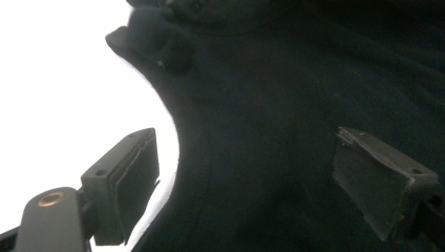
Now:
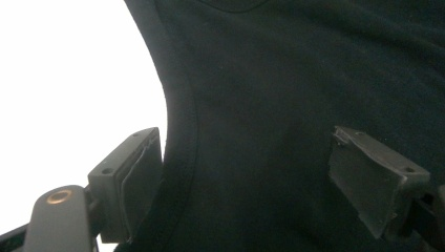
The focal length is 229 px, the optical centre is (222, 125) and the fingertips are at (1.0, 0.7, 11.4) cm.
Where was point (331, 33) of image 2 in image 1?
[325, 52]
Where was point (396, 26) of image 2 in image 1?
[384, 48]
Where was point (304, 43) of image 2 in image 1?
[300, 64]
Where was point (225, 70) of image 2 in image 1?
[228, 92]
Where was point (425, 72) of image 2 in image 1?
[413, 91]
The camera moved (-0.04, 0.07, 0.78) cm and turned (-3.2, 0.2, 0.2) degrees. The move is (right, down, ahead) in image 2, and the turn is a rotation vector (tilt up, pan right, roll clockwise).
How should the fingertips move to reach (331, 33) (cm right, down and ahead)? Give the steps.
Match in image 1: (325, 52)
Lens distortion: small
Without the rotation = (325, 52) rotated by (3.2, -0.2, -0.2) degrees = (326, 37)
Parallax in x = 326 - 331 = -5 px, too small to triangulate
Estimated depth ≈ 16.6 cm
Right of the camera = (x - centre x) * depth / focal length = (331 - 222) * 16.6 / 229 = 7.9 cm
Down from the camera = (y - centre y) * depth / focal length = (33 - 125) * 16.6 / 229 = -6.7 cm
Offset = (right, down, depth) - fingertips = (7.9, -6.7, 16.6) - (1.0, 0.7, 11.4) = (6.9, -7.4, 5.2) cm
Between the fingers? no
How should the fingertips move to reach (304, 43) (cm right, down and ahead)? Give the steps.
Match in image 1: (300, 64)
Lens distortion: small
Without the rotation = (300, 64) rotated by (3.2, -0.2, -0.2) degrees = (300, 50)
Parallax in y = 50 - 43 = 7 px, too small to triangulate
Estimated depth ≈ 16.2 cm
Right of the camera = (x - centre x) * depth / focal length = (304 - 222) * 16.2 / 229 = 5.8 cm
Down from the camera = (y - centre y) * depth / focal length = (43 - 125) * 16.2 / 229 = -5.8 cm
Offset = (right, down, depth) - fingertips = (5.8, -5.8, 16.2) - (1.0, 0.7, 11.4) = (4.8, -6.5, 4.8) cm
Between the fingers? no
